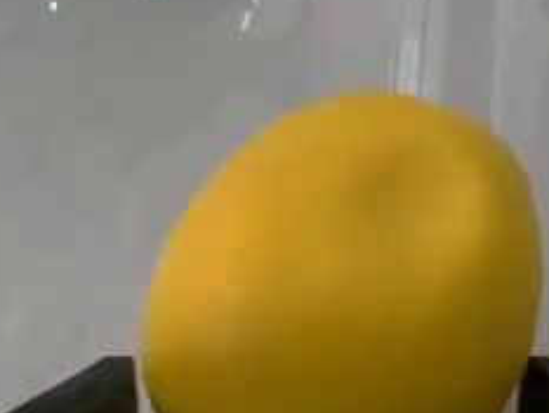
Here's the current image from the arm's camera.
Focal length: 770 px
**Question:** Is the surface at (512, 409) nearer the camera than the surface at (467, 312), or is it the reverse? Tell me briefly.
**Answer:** I'd say the surface at (467, 312).

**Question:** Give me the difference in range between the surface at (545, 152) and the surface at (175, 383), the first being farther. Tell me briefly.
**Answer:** 6.4 cm behind.

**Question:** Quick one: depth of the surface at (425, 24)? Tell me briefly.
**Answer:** Close to 18.1 cm.

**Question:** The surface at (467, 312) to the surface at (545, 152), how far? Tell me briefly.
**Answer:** Best guess: 7.8 cm.

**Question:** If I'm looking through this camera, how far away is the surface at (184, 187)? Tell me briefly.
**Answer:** That's 15.7 cm.

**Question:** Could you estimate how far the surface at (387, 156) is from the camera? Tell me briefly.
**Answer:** Around 9.8 cm.

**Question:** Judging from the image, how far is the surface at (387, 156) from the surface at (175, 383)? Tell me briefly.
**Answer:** 3.9 cm

